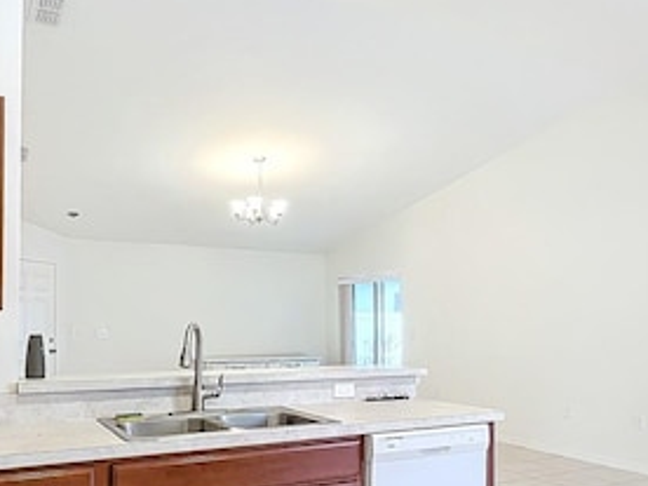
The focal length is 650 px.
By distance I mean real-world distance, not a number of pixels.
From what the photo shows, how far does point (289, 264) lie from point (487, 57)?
5.14 metres

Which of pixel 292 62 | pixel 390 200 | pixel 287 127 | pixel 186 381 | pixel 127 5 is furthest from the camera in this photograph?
pixel 390 200

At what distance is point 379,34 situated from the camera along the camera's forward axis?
492 cm

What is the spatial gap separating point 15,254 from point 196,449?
42.0 inches

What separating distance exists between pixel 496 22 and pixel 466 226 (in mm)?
3408

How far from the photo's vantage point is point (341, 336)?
9.58 meters

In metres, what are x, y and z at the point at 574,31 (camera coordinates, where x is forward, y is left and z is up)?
(4.30, -1.54, 1.27)

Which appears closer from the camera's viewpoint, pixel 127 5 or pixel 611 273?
pixel 127 5

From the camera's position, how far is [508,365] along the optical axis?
6666 millimetres

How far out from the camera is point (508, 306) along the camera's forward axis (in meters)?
6.76

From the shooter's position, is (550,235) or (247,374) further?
(550,235)

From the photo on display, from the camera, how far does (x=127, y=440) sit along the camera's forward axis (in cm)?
213

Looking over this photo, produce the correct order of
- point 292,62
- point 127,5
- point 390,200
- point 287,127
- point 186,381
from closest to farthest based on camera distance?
point 186,381
point 127,5
point 292,62
point 287,127
point 390,200

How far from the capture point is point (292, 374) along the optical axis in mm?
3078

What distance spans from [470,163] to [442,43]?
228 cm

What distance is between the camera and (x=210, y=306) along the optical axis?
9.08 meters

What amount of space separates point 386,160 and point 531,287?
1952mm

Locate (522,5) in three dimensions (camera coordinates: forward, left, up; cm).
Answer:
(394, -112, 131)

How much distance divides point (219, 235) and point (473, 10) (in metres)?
5.28

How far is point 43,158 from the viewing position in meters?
6.11

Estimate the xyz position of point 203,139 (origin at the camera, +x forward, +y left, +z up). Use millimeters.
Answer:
(6084, 1119, 906)

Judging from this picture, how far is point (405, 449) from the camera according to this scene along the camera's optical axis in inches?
101
